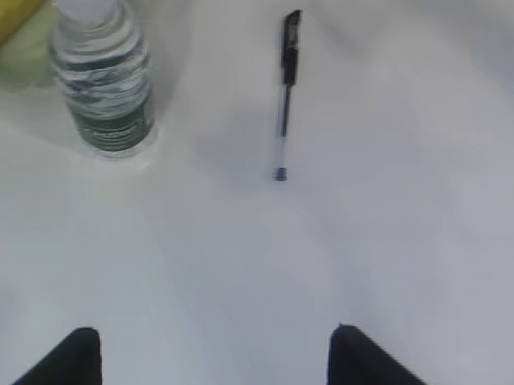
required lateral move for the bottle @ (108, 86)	left
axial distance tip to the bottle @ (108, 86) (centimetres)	20.1
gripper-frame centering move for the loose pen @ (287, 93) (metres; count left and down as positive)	(-0.062, -0.029)
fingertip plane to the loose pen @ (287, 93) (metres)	0.326
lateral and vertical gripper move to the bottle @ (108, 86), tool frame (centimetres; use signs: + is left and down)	(6.0, -4.5)
